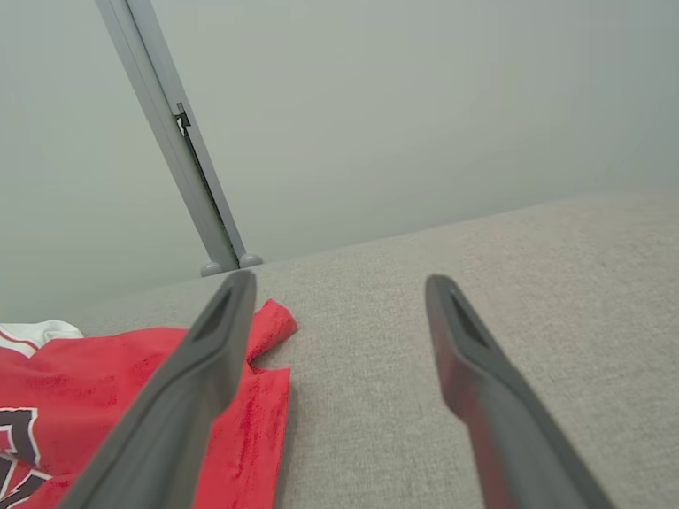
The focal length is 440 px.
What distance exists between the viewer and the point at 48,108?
623 millimetres

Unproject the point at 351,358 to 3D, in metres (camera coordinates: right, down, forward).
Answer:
(0.008, 0.067, 0.276)

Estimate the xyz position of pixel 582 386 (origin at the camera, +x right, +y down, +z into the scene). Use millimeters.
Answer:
(128, 70, 224)

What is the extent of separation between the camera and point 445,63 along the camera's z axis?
23.74 inches

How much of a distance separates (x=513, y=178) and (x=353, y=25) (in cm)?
33.3

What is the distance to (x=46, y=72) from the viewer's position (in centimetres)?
60.0

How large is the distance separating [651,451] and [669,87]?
64.3 centimetres

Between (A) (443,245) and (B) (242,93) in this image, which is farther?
(B) (242,93)

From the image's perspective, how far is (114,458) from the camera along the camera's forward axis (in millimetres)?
60

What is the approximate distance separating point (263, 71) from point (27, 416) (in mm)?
513

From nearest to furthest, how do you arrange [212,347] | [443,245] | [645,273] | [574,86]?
[212,347]
[645,273]
[443,245]
[574,86]

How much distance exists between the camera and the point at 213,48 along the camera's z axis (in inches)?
23.32

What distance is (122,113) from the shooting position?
630 mm

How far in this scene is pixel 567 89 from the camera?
620mm

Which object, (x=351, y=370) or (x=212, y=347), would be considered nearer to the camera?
(x=212, y=347)

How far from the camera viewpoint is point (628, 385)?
0.218 meters

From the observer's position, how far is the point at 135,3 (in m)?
0.568

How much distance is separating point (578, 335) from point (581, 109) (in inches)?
19.98

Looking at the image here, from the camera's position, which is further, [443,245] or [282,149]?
[282,149]

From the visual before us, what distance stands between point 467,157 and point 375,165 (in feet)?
0.466

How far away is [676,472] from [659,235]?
21.3 cm

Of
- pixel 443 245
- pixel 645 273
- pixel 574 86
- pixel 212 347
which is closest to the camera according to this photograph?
pixel 212 347

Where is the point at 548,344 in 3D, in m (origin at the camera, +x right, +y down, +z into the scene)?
(0.124, 0.053, 0.252)
